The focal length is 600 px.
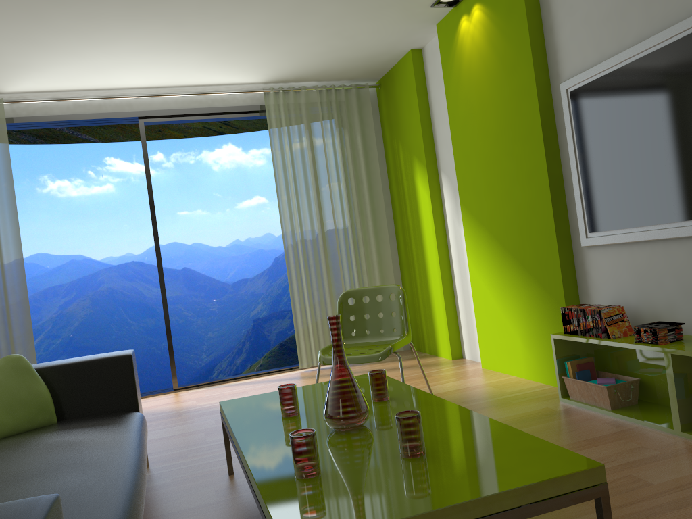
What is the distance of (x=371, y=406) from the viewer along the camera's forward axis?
2.38 meters

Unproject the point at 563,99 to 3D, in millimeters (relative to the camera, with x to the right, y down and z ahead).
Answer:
(1233, -908, 3391)

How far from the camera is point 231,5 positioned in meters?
3.79

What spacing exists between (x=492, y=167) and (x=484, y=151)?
0.49ft

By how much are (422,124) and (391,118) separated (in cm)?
65

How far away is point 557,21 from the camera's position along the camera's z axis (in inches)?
134

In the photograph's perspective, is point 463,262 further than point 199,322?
No

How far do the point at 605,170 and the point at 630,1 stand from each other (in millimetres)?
822

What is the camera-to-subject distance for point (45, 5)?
3474 mm

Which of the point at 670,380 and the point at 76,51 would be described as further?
the point at 76,51

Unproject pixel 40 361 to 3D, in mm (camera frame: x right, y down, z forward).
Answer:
(-5206, 1743, 10203)

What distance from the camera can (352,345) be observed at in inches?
146

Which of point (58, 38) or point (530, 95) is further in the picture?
point (58, 38)

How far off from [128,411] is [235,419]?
79 cm

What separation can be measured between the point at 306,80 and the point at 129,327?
23.3ft

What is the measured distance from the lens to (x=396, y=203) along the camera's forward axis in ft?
18.9

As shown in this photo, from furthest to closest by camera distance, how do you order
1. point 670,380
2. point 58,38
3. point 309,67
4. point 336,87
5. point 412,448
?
point 336,87
point 309,67
point 58,38
point 670,380
point 412,448

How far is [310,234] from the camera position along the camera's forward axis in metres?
5.50

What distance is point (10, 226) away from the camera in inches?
189

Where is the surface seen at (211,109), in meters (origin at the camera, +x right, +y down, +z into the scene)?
(-1.21, -1.35, 5.42)

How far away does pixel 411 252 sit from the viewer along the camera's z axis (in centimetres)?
555

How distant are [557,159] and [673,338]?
50.1 inches

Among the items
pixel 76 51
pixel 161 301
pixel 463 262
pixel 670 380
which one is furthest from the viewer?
pixel 161 301
